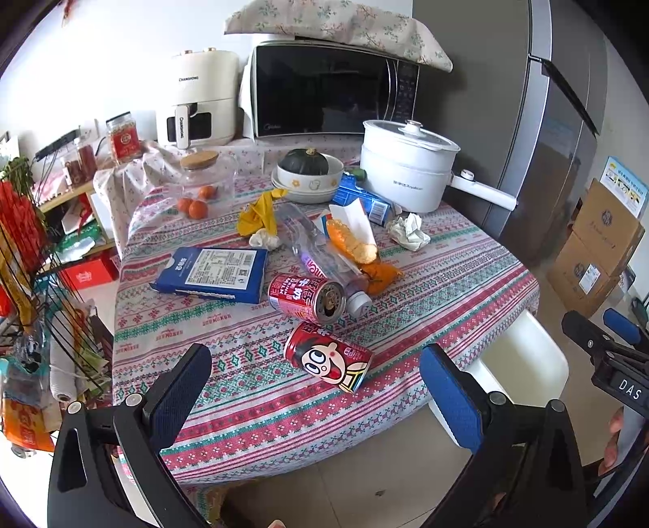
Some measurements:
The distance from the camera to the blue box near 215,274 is 33.0 cm.
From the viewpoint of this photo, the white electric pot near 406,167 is 45.0 cm away.
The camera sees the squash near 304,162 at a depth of 46.8 cm.
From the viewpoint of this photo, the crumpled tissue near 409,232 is 41.0 cm away.
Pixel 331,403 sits 24.0 cm from the camera.
